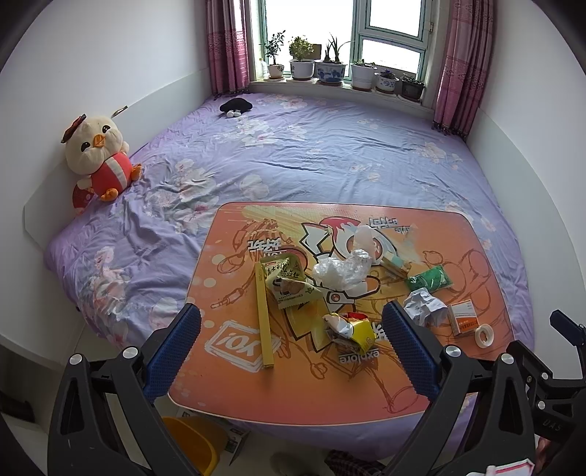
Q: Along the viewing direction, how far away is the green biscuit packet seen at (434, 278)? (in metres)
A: 0.307 metres
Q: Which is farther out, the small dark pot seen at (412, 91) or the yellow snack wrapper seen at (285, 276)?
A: the small dark pot
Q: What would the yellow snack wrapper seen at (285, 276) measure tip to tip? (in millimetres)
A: 80 millimetres
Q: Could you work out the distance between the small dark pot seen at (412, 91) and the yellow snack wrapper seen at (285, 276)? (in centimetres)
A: 173.6 centimetres
